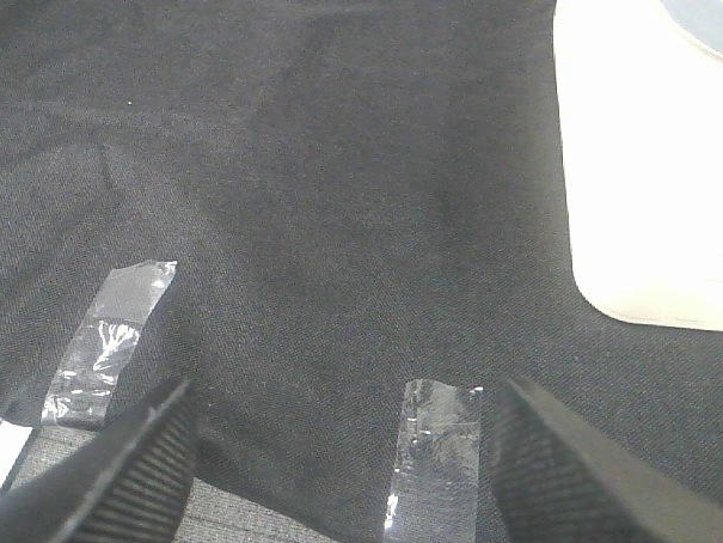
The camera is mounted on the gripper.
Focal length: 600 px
Prompt: What is the forward (approach-axis) distance from the jaw tips to the black cloth seen at (341, 164)?
Response: 337 millimeters more.

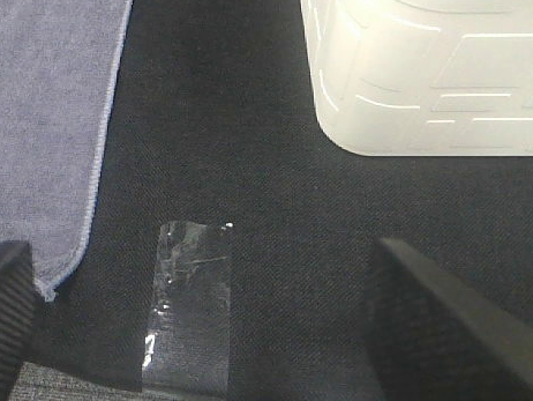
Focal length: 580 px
Prompt: What is the forward (approach-axis) distance from the jaw tips to the black cloth seen at (217, 140)?
Response: 250 millimeters more.

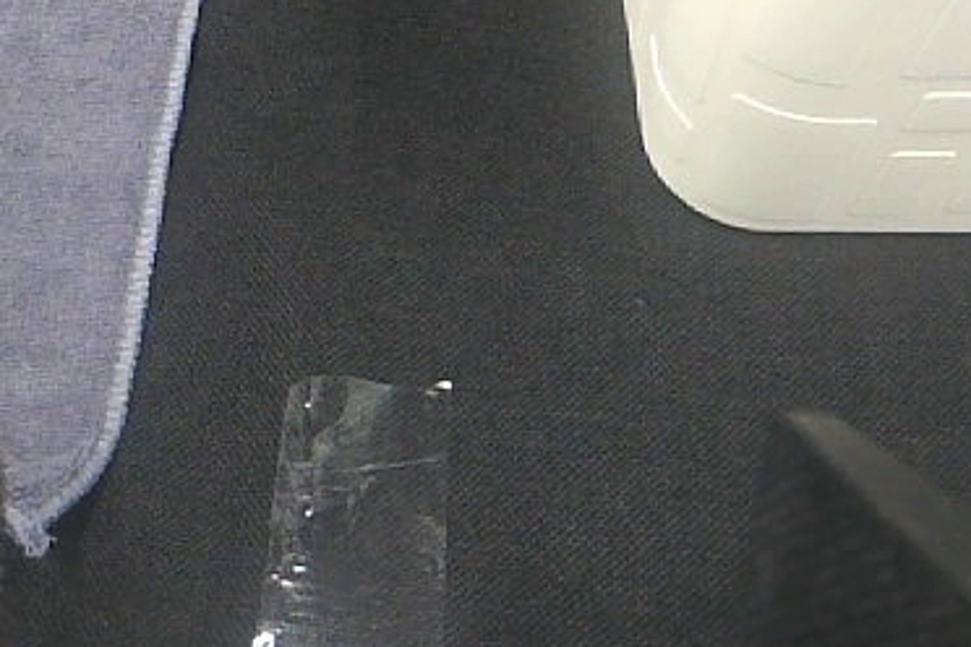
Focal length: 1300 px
Prompt: What is the forward (approach-axis) distance from the jaw tips to the black cloth seen at (413, 189)?
Response: 251 millimeters more.

